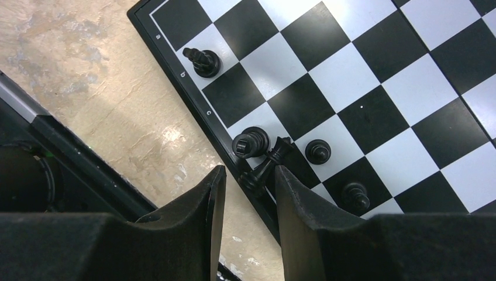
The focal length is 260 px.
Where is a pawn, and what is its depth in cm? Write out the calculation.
Location: (317, 150)
Edges: (305, 151), (330, 151)
Size in pixels = 330 - 305 = 25 px
Actual size ≈ 1.5 cm
Distance from the camera = focal length * actual size / size in pixels = 260 * 1.5 / 25 = 15.6 cm
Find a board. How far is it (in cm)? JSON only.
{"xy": [364, 75], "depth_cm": 15.5}
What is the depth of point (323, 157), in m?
0.156
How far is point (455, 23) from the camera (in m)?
0.145
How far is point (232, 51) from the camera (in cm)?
16.5
